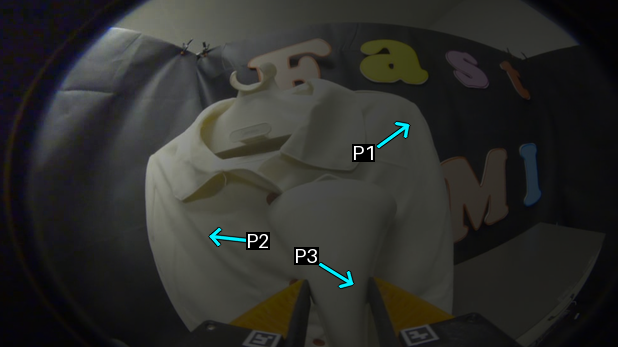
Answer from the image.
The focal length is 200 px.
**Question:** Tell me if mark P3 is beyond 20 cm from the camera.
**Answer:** Nope.

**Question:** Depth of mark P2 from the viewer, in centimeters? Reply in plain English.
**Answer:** Seen from the camera, mark P2 lies at a depth of 19.0 cm.

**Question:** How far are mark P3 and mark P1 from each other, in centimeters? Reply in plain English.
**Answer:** Between mark P3 and mark P1, the distance is 17.8 cm.

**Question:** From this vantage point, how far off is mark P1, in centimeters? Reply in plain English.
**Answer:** The depth at mark P1 is 18.9 cm.

